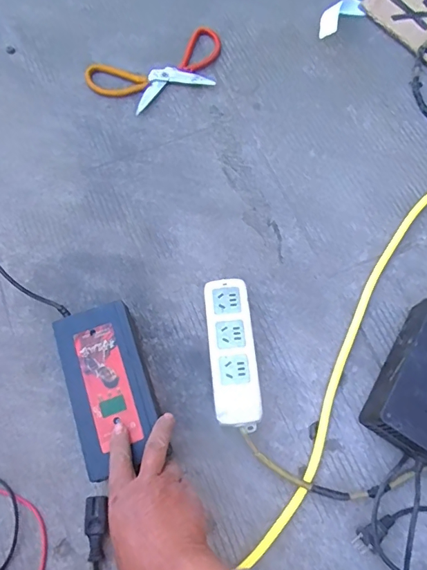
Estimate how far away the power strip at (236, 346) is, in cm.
52.3
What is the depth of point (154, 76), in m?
0.68
